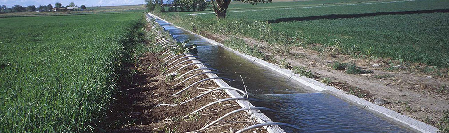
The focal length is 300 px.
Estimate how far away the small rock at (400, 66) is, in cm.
635.2
